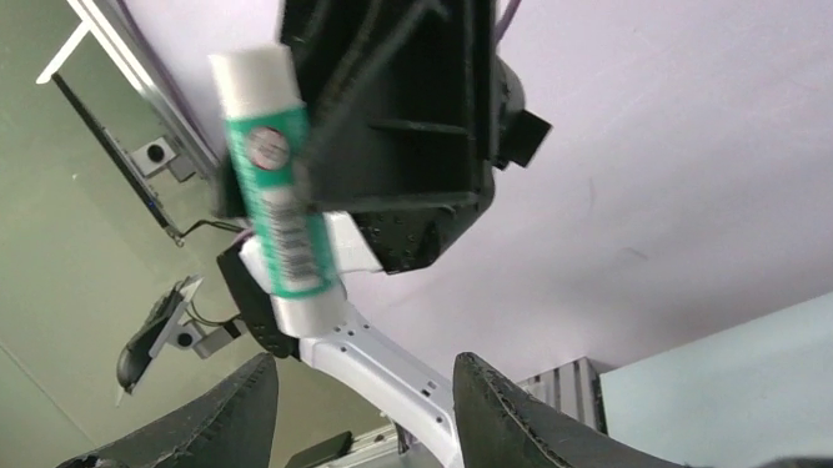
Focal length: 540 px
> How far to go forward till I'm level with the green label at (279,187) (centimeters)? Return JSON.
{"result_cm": 2.0}
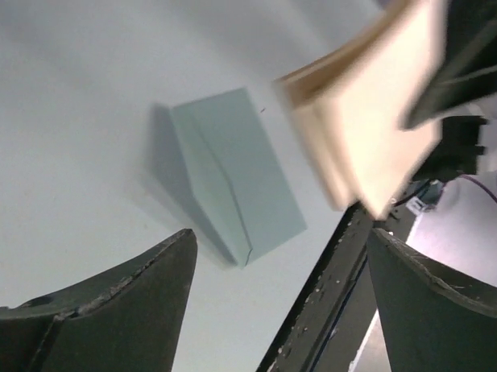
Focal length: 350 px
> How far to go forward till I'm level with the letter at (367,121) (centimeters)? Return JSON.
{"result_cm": 7.2}
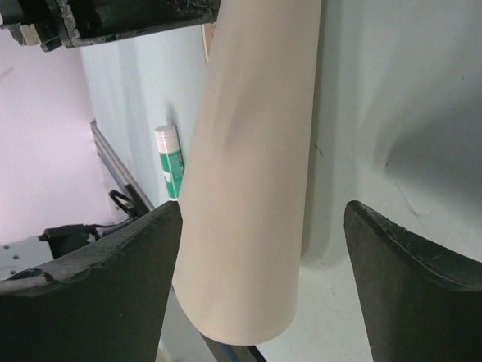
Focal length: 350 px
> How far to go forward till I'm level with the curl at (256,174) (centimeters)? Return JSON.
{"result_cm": 1.6}
